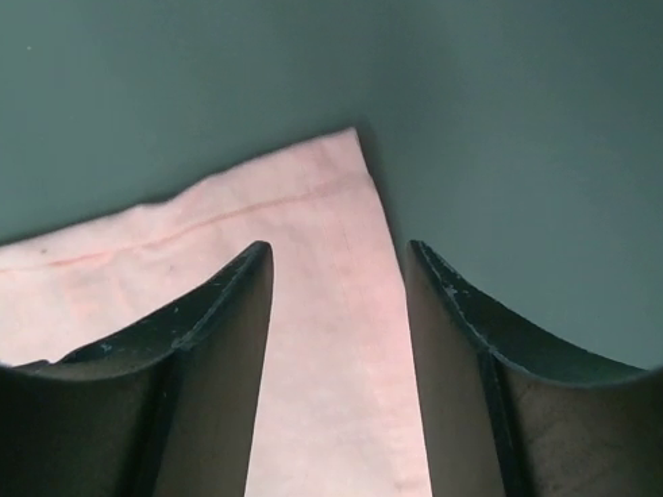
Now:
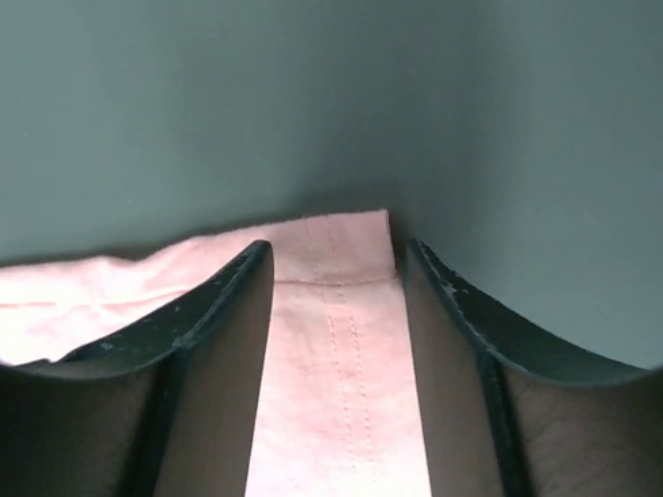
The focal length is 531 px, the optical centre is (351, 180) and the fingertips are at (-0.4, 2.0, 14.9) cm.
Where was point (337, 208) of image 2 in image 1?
[316, 131]
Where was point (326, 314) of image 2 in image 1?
[319, 222]
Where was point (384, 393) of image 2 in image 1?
[375, 284]
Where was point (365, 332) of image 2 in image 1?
[352, 232]
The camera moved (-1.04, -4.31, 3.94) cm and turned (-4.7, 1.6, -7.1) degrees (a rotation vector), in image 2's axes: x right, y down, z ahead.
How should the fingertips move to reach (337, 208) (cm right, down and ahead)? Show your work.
In image 1: (316, 131)
Lens distortion: small
Corrected for the turn = (316, 131) rotated by (4.7, -1.6, 7.1) degrees = (310, 82)
Disparity in y = 82 − 208 = -126 px
Pixels from centre = 82 − 180 = -98 px
Depth = (focal length × move down − pixels from centre × move ahead) ÷ disparity = (531 × (-4.31) − (-98) × 3.94) ÷ (-126) = (-2288.61 − (-386.12)) ÷ (-126) = -1902.49 ÷ (-126) = 15.1 cm
Right of the camera = (x − centre x) × depth ÷ focal length = (337 − 351) × 15.1 ÷ 531 = -0.4 cm
Down from the camera = (y − centre y) × depth ÷ focal length = (208 − 180) × 15.1 ÷ 531 = 0.8 cm
From the fingertips = (right, down, depth) − fingertips = (-0.4, 0.8, 15.1) − (-0.4, 2.0, 14.9) = (0.0, -1.2, 0.2) cm
Would closing now pinch that exact spot? maybe
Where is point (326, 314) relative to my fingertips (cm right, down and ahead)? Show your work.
In image 1: (319, 222)
Lens distortion: small
Corrected for the turn = (319, 222) rotated by (4.7, -1.6, 7.1) degrees = (302, 173)
Disparity in y = 173 − 314 = -141 px
Pixels from centre = 173 − 180 = -7 px
Depth = (focal length × move down − pixels from centre × move ahead) ÷ disparity = (531 × (-4.31) − (-7) × 3.94) ÷ (-141) = (-2288.61 − (-27.58)) ÷ (-141) = -2261.03 ÷ (-141) = 16.0 cm
Right of the camera = (x − centre x) × depth ÷ focal length = (326 − 351) × 16.0 ÷ 531 = -0.8 cm
Down from the camera = (y − centre y) × depth ÷ focal length = (314 − 180) × 16.0 ÷ 531 = 4.0 cm
From the fingertips = (right, down, depth) − fingertips = (-0.8, 4.0, 16.0) − (-0.4, 2.0, 14.9) = (-0.4, 2.0, 1.1) cm
Would closing now pinch that exact spot? no
